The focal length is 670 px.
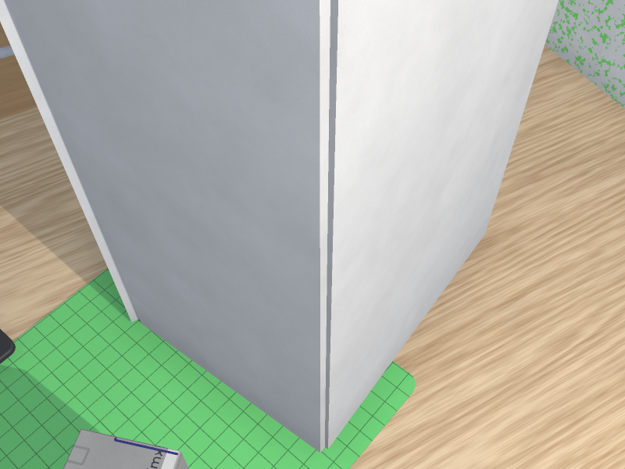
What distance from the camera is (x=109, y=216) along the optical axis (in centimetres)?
51.8

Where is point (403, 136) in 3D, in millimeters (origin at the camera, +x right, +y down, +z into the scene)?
(50, -54, 365)

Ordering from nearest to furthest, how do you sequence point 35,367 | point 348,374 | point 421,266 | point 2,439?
point 348,374 < point 421,266 < point 2,439 < point 35,367

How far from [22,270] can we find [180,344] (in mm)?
212

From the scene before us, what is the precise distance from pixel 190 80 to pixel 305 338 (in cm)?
19.5

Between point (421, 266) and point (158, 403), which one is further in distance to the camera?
point (158, 403)

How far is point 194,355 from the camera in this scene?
2.060ft

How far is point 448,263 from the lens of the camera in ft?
2.116

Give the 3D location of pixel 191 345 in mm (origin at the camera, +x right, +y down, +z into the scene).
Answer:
(-111, 102, 614)

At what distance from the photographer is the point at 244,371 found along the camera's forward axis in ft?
1.867

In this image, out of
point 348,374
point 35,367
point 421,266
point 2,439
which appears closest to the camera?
point 348,374

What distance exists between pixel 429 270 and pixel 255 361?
6.78 inches

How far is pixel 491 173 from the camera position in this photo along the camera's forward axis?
1.988 ft

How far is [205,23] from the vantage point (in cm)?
28.5

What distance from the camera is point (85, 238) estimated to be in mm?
741

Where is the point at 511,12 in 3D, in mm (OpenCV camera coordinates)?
(126, -140, 422)

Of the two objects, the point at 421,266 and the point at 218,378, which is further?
the point at 218,378

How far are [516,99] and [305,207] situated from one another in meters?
0.294

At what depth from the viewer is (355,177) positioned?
33.4 cm

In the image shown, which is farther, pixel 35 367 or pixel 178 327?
pixel 35 367

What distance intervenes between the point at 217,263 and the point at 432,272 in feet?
0.752

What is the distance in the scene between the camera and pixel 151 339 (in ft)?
2.164

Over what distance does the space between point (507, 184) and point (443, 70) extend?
44.7cm
